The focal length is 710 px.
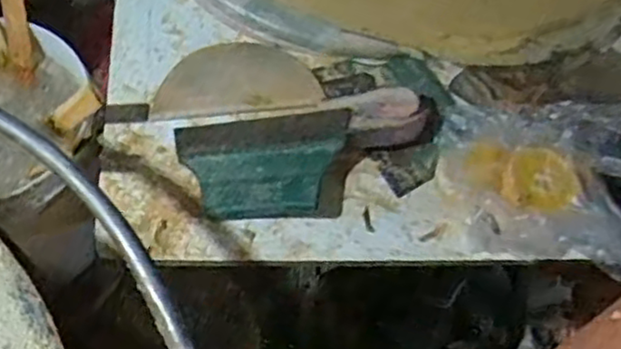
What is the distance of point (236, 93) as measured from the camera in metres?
0.849

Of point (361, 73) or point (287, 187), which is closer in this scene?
point (287, 187)

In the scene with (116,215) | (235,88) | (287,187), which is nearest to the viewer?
(116,215)

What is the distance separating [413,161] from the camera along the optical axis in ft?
2.733

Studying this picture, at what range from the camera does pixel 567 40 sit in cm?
90.6

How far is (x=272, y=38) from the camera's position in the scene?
0.901 m

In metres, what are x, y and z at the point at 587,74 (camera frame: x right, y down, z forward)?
(0.325, -0.121, 0.912)

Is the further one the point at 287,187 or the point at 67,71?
the point at 67,71

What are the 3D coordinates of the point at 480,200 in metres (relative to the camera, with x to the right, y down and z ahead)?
(0.166, 0.025, 0.753)

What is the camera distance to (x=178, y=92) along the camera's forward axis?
2.800 feet

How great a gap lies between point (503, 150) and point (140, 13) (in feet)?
1.562

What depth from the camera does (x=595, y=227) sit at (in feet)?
2.475

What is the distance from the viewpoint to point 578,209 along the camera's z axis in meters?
0.760

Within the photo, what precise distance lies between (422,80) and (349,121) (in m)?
0.133

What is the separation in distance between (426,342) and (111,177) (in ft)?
2.606

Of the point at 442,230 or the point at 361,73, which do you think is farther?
the point at 361,73

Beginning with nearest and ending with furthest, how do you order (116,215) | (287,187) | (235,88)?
(116,215)
(287,187)
(235,88)

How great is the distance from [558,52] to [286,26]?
1.069 feet

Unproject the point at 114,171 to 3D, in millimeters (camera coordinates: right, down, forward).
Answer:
(-228, -3, 798)

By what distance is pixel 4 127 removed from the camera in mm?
605

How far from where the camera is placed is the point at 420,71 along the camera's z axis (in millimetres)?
887

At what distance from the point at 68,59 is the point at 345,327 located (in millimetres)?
749

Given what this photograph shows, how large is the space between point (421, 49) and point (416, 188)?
0.177 meters
